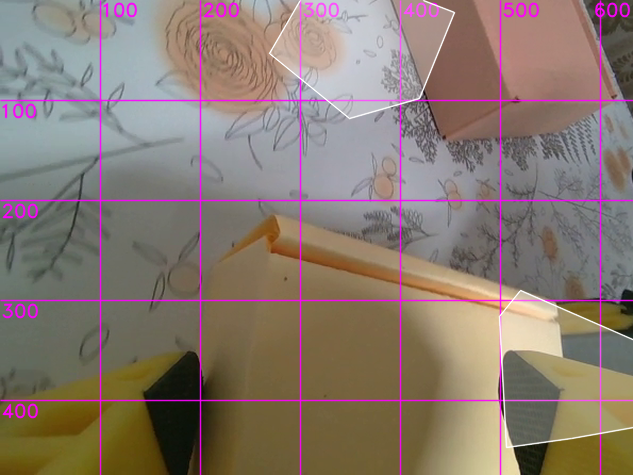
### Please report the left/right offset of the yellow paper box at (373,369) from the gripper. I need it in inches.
About 0.2 inches right.

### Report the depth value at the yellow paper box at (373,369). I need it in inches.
3.6 inches, roughly.

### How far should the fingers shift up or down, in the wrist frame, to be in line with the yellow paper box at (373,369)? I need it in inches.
I'd say 0.1 inches up.

